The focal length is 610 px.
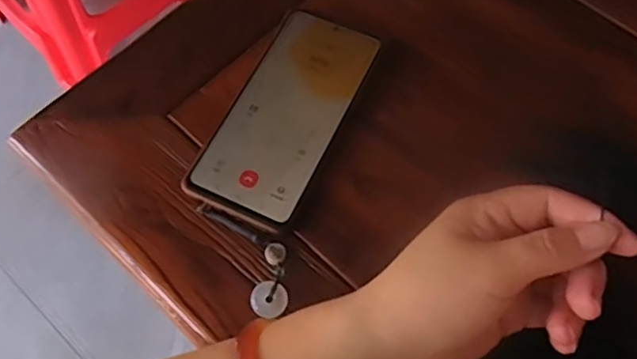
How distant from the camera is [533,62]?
0.42 meters

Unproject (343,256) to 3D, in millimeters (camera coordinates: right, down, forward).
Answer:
(15, 48, 378)

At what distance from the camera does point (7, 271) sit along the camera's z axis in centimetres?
110.5

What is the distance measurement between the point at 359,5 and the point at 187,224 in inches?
8.11

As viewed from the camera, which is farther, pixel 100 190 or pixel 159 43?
pixel 159 43

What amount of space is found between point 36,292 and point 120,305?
172mm

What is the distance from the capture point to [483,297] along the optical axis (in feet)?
0.85

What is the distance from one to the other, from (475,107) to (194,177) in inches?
7.64

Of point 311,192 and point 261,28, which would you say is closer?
point 311,192

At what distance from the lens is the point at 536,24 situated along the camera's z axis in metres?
0.44

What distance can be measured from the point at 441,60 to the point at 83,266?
2.789 ft

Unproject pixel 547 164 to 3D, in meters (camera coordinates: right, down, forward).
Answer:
(0.151, -0.010, 0.408)

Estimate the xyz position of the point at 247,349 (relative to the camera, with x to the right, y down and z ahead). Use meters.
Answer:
(-0.035, 0.084, 0.297)

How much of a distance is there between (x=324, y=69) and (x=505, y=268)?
0.679 feet

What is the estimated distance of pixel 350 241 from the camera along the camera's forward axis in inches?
14.96

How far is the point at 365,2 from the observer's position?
453 millimetres

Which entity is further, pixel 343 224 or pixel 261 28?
pixel 261 28

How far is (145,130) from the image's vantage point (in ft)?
1.32

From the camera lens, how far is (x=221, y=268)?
1.208ft

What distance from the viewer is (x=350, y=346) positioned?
0.28 m

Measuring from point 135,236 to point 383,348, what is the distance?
0.594 ft
